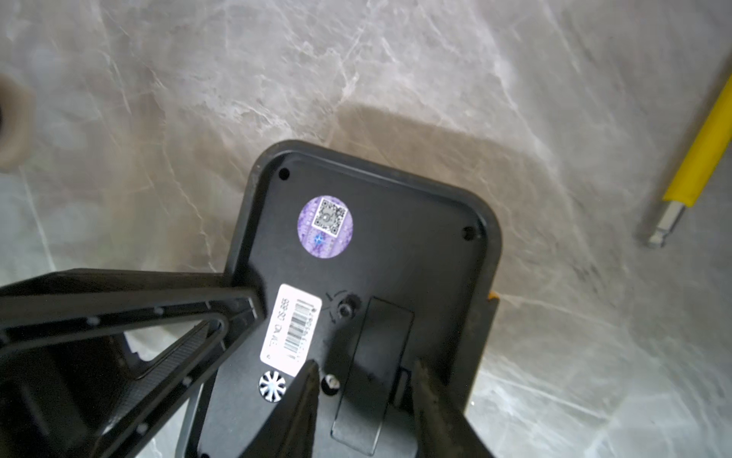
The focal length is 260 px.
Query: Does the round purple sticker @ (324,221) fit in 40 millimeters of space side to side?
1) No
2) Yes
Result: 2
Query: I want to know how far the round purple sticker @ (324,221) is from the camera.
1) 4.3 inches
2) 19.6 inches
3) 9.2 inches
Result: 1
